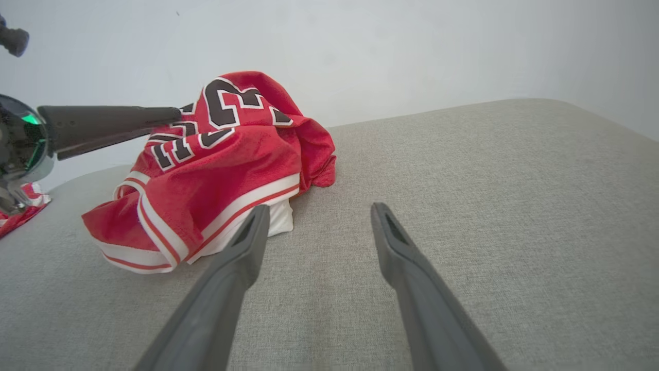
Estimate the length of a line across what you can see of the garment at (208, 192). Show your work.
Real size ≈ 20.2 cm
Endpoints: (132, 270), (295, 105)
Size in pixels = √((295 − 132)² + (270 − 105)²) = 232 px
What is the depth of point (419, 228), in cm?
21.8
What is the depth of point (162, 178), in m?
0.181
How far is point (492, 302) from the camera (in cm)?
16.2
